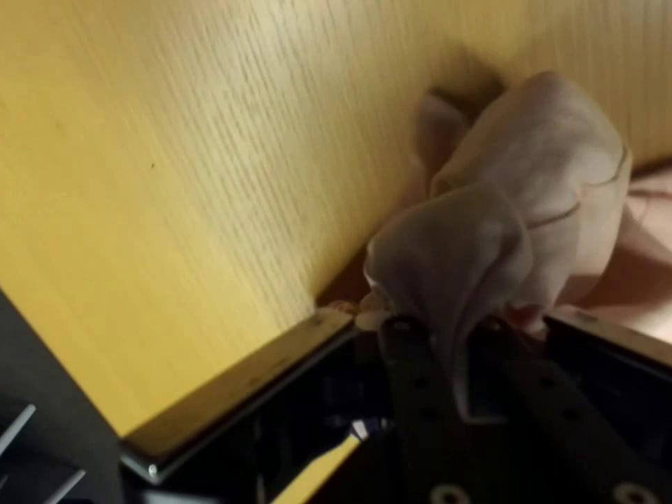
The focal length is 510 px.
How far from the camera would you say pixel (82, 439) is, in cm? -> 201.1cm
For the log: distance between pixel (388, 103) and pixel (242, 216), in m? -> 0.113m
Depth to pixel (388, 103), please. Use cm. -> 25.9cm
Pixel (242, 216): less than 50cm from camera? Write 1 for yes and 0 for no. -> 1
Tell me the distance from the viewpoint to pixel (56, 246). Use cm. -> 35.3cm
